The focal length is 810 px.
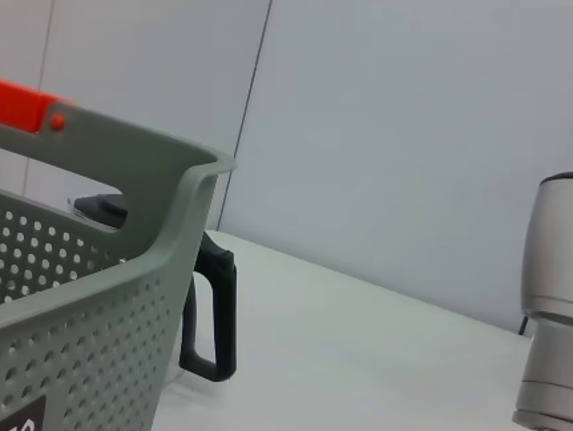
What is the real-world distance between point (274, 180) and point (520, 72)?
0.978ft

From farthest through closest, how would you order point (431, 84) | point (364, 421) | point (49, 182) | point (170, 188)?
point (431, 84)
point (49, 182)
point (364, 421)
point (170, 188)

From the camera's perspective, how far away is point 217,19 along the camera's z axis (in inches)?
34.15

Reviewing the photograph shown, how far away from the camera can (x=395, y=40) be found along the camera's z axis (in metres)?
0.905

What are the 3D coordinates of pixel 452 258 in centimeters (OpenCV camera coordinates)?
(18.5, 4.9, 91.5)

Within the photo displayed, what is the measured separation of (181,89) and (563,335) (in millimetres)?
594

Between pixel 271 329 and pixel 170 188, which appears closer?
pixel 170 188

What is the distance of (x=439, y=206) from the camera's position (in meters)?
0.913

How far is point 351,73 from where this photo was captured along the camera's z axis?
0.926m

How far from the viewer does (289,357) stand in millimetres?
671

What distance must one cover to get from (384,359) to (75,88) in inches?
14.04

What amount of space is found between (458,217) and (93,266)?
54.4 centimetres

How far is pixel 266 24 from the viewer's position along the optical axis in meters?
0.955

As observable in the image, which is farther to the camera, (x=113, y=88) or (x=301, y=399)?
(x=113, y=88)

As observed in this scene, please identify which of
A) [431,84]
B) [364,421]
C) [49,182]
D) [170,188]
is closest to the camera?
[170,188]

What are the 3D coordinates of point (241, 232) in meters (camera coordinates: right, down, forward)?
(-0.056, 0.021, 1.000)

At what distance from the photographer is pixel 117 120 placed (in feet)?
1.443

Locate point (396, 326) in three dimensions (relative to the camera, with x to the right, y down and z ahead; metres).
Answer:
(0.110, 0.112, 0.814)

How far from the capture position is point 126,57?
73.8cm

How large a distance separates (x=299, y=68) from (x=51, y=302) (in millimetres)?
718

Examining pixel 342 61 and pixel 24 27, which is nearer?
pixel 24 27

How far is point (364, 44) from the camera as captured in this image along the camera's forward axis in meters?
0.917

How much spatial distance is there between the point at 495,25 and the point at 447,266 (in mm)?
262
